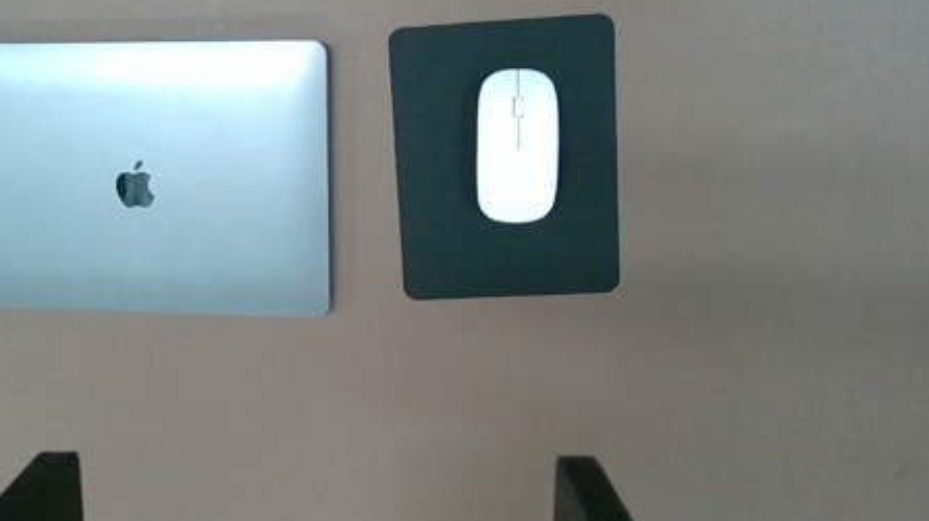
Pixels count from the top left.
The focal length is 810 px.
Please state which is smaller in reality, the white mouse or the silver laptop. white mouse
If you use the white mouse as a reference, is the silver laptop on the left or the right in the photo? left
